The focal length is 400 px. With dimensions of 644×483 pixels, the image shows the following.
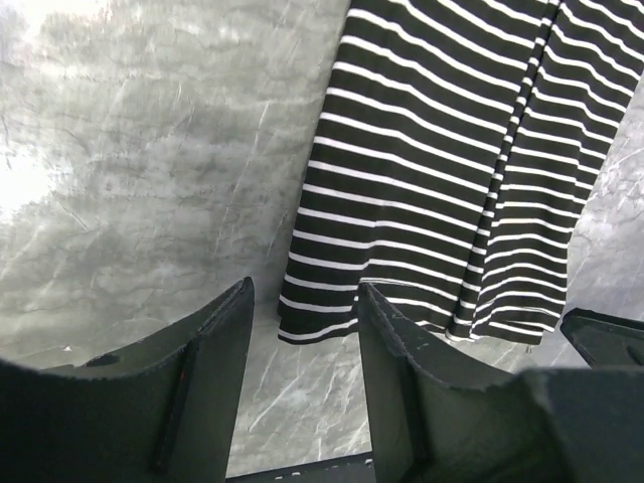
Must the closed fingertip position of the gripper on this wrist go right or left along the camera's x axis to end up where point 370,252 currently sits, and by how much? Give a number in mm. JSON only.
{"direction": "right", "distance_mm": 30}

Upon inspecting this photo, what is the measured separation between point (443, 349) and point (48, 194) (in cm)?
13.2

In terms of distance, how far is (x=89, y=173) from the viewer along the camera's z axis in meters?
0.133

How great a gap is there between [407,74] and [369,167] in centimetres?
4.3

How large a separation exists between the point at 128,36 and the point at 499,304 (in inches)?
9.17

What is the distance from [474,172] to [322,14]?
10.3 centimetres

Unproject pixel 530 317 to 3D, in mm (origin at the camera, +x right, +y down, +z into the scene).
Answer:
(137, 48, 255)

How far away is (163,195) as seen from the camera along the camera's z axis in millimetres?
146

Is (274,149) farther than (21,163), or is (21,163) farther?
(274,149)

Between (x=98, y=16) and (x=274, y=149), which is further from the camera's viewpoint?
(x=274, y=149)

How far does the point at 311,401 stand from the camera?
21.5 cm

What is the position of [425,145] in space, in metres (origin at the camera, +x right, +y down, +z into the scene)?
(0.048, -0.046, 0.182)

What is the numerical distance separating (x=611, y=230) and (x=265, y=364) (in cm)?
27.5

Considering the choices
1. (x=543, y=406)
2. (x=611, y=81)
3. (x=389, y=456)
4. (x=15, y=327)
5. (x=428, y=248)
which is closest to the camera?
(x=543, y=406)

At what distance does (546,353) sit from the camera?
311 millimetres

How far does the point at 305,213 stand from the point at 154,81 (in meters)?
0.075

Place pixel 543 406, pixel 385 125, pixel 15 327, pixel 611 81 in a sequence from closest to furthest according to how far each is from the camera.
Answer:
pixel 543 406, pixel 15 327, pixel 385 125, pixel 611 81

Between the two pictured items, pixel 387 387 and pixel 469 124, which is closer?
pixel 387 387

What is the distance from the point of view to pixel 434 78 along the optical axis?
0.574 feet

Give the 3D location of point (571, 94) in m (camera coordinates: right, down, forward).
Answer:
(0.134, -0.080, 0.208)

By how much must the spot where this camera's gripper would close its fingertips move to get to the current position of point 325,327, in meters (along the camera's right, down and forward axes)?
(0.008, 0.022, 0.039)

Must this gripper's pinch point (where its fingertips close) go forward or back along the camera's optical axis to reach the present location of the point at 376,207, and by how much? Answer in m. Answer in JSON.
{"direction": "forward", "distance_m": 0.030}

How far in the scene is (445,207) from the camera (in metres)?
0.196

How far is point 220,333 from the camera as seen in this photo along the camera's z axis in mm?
101

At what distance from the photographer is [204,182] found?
15.1cm

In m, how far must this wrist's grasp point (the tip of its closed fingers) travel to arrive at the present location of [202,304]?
0.049

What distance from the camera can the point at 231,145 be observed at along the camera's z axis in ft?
0.495
